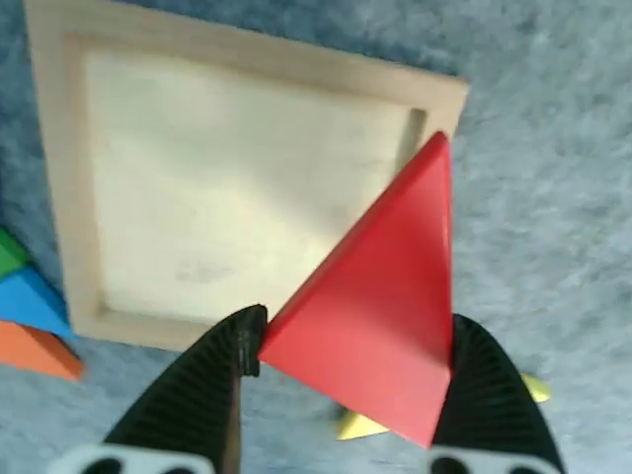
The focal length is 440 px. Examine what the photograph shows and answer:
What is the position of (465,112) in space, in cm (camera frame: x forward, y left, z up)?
(13.8, -4.3, 3.9)

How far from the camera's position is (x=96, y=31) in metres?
0.120

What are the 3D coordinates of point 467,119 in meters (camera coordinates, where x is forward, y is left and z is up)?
(0.139, -0.044, 0.037)

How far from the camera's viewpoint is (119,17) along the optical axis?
4.67 inches

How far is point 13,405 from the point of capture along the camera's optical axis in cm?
21.3

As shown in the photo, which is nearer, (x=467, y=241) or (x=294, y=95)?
(x=294, y=95)

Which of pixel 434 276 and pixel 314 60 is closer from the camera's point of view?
pixel 434 276

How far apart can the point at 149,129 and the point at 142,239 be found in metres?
0.042

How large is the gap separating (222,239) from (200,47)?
6.5 centimetres

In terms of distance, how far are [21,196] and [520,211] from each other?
0.571ft

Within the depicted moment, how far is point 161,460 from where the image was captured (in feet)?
0.238

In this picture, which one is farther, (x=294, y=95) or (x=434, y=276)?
(x=294, y=95)

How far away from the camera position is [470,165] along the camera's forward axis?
146mm

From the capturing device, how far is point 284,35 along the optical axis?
0.128 metres

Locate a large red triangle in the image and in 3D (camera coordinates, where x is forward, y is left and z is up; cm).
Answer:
(381,306), at (10.3, -1.3, -1.6)

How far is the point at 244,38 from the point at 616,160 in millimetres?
122

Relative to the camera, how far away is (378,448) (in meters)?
0.222

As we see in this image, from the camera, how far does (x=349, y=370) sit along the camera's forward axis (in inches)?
4.30
